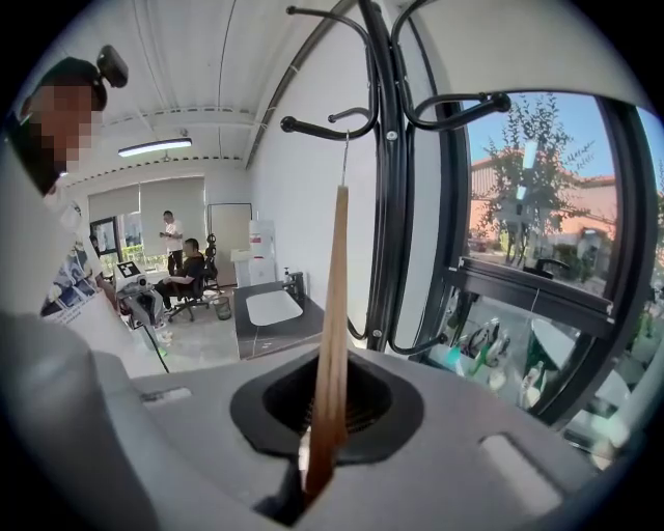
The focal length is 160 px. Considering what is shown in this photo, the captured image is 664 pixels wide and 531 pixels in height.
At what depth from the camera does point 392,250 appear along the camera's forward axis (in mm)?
172

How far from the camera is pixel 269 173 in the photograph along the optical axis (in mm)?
1662

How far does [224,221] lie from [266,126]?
220.8 cm

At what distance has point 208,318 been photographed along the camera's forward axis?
1.81 m

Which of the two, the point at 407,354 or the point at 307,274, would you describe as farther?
the point at 307,274

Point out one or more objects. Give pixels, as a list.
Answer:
- hanger (334, 312)

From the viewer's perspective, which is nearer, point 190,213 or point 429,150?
point 429,150

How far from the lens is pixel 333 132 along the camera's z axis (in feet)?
0.50

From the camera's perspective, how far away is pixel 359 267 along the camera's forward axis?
607 millimetres

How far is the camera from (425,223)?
1.650 feet

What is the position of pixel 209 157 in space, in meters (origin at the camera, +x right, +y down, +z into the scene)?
(-2.826, -2.503, 2.597)

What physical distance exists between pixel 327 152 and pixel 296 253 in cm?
71.7

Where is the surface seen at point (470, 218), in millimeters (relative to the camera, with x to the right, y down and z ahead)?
(509, -176, 453)

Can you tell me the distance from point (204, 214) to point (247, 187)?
1184 mm

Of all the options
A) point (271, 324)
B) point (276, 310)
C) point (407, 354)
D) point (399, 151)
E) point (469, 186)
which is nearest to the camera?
point (399, 151)

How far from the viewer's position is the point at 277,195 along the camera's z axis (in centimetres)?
142.7

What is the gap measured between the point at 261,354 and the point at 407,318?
2.000 ft

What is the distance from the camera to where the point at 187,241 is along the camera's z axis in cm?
173.3
